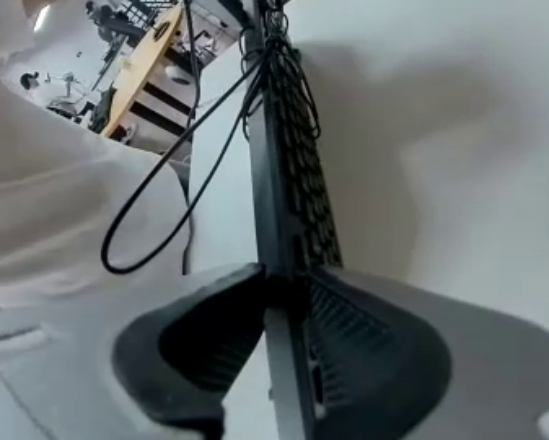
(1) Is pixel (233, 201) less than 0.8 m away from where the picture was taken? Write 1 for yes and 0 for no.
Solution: 1
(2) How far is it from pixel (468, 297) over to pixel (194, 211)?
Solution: 361 mm.
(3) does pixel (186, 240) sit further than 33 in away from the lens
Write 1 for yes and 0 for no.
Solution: 0
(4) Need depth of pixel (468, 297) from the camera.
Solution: 161 mm.
